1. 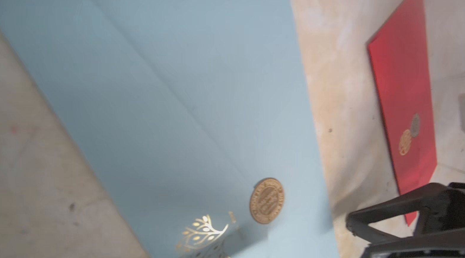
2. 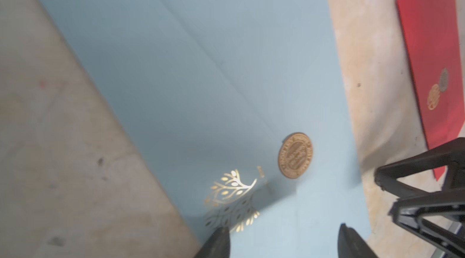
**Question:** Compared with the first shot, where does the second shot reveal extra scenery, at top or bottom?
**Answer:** bottom

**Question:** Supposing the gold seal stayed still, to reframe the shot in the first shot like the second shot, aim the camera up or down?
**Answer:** down

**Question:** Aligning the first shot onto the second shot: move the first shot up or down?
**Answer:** up

